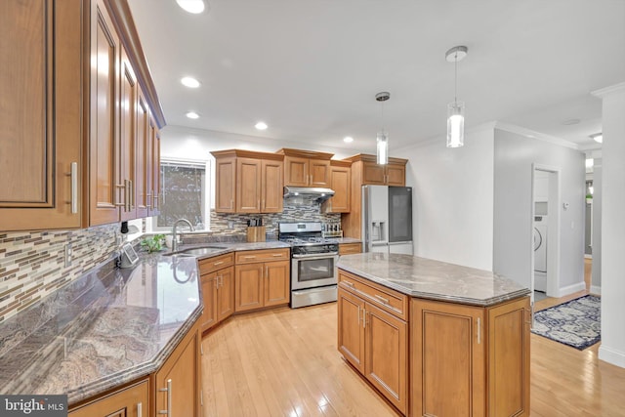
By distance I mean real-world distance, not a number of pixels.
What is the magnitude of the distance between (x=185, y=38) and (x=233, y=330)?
9.20 feet

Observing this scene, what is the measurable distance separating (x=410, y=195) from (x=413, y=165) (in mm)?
554

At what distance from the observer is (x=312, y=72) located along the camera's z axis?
2.14 metres

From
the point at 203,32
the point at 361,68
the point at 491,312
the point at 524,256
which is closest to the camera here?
the point at 491,312

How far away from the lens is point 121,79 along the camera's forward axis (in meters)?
1.24

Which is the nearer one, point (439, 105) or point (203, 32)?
point (203, 32)

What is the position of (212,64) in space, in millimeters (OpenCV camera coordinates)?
(-802, -1150, 2029)

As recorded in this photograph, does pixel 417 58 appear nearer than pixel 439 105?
Yes

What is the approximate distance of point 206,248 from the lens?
10.8 feet

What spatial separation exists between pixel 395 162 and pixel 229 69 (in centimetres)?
331

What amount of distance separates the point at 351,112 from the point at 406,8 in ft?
5.20

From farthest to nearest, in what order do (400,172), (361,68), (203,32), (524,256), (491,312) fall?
(400,172)
(524,256)
(361,68)
(203,32)
(491,312)

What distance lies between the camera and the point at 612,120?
2389 millimetres

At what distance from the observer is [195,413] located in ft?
4.17

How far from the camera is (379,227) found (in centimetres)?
409

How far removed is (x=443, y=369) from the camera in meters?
1.48

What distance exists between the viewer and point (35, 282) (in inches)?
45.3

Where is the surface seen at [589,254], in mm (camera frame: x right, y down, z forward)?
(7664, 1271, 7012)

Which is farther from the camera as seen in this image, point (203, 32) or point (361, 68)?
point (361, 68)

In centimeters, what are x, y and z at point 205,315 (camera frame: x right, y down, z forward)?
(-114, 114, 269)

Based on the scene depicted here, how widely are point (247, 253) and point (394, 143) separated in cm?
310

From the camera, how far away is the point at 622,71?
2104 mm

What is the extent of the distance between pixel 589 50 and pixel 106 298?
3567 mm
